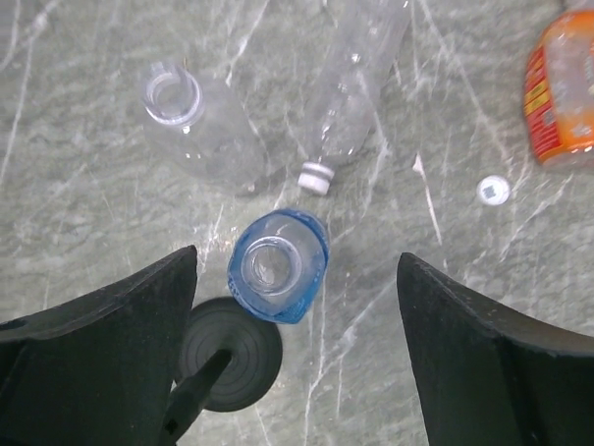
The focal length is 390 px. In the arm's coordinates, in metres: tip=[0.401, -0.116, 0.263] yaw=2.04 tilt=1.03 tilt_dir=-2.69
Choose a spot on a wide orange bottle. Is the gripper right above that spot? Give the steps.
Wide orange bottle: at (576, 82)
Where the gripper would land: (299, 262)
Offset right in the picture ≈ 0.251 m
Offset up in the picture ≈ 0.171 m
Picture right, in the arm's axes = (cos(yaw), sin(yaw)) = (cos(2.04), sin(2.04)) = (-0.452, 0.892)
Picture up, in the arm's axes = (-sin(yaw), cos(yaw)) = (-0.892, -0.452)
Move = offset right × picture right + offset up × picture up = 0.251 × (-0.452, 0.892) + 0.171 × (-0.892, -0.452) = (-0.266, 0.147) m
Goal = tip + move = (0.401, -0.116) + (-0.266, 0.147) = (0.135, 0.031) m
Length of the move = √((-0.266)² + 0.147²) = 0.304 m
Lined up (within 0.02 m)? 0.304 ≥ 0.02, so no
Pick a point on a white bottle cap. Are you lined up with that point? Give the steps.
White bottle cap: at (315, 178)
Where the gripper would land: (299, 262)
Offset right in the picture ≈ 0.012 m
Offset up in the picture ≈ 0.079 m
Picture right, in the arm's axes = (cos(yaw), sin(yaw)) = (cos(2.04), sin(2.04)) = (-0.452, 0.892)
Picture up, in the arm's axes = (-sin(yaw), cos(yaw)) = (-0.892, -0.452)
Move = offset right × picture right + offset up × picture up = 0.012 × (-0.452, 0.892) + 0.079 × (-0.892, -0.452) = (-0.076, -0.025) m
Goal = tip + move = (0.401, -0.116) + (-0.076, -0.025) = (0.325, -0.141) m
Length of the move = √((-0.076)² + (-0.025)²) = 0.080 m
Lined up (within 0.02 m)? 0.080 ≥ 0.02, so no
